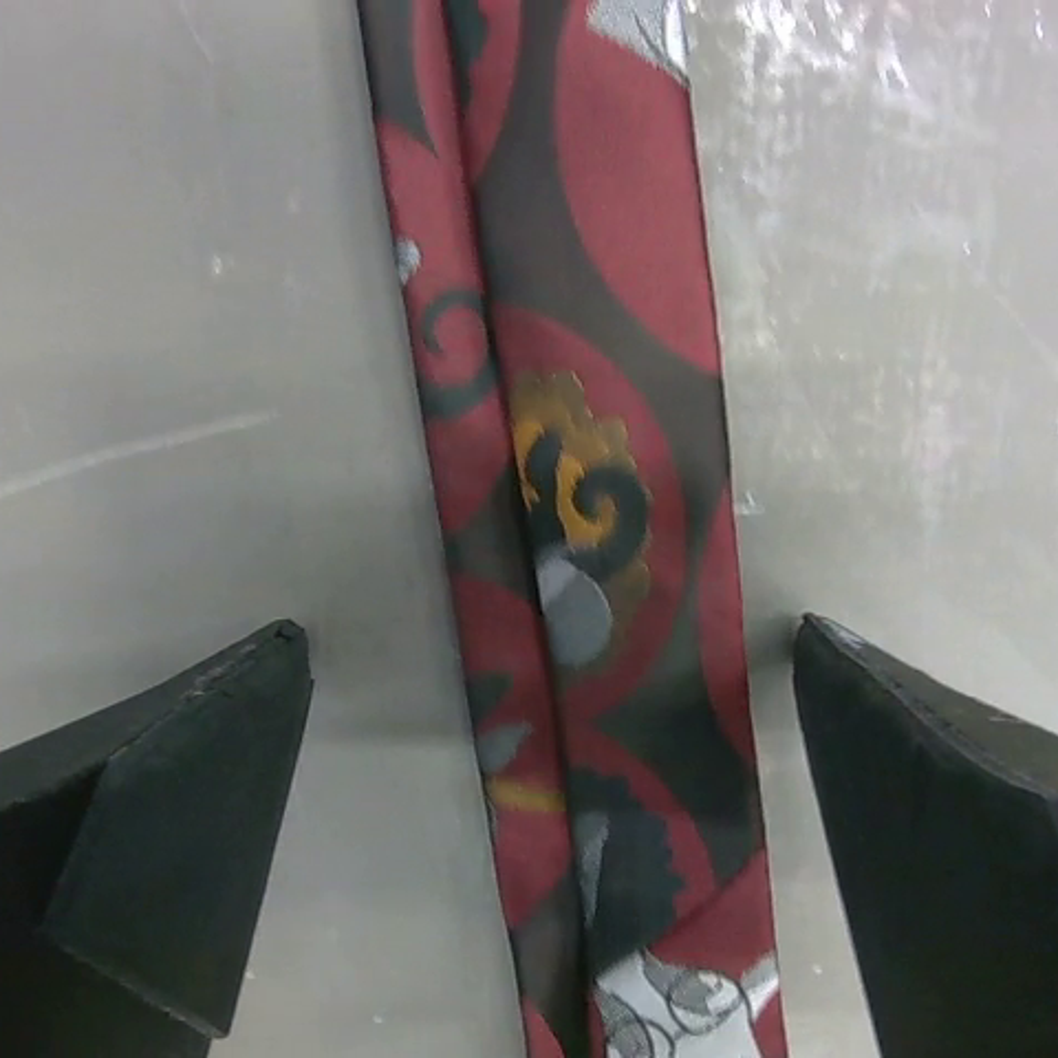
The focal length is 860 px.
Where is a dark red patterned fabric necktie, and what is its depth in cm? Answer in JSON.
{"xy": [534, 131], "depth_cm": 12.6}
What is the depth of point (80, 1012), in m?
0.080
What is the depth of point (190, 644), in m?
0.155
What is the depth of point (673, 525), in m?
0.138
